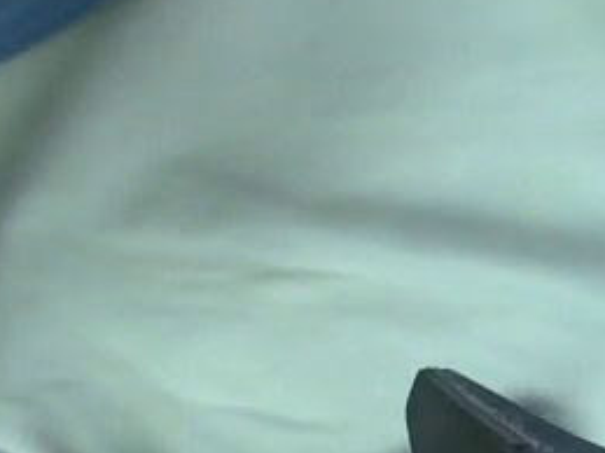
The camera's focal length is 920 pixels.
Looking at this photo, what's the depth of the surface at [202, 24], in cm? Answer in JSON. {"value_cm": 20.5}
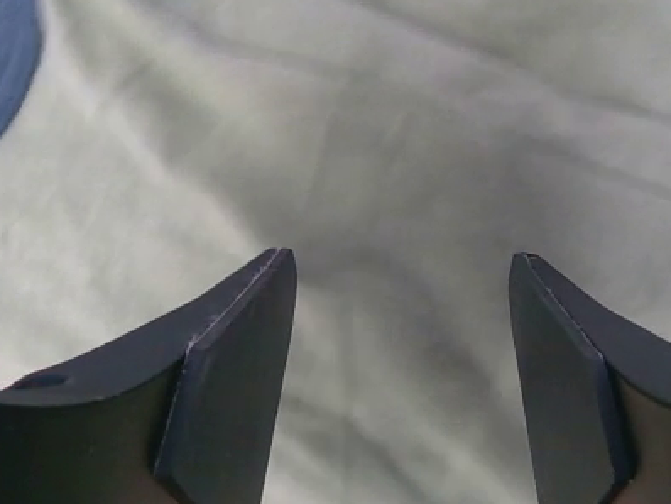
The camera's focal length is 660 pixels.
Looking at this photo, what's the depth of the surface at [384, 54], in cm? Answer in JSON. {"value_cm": 15.6}
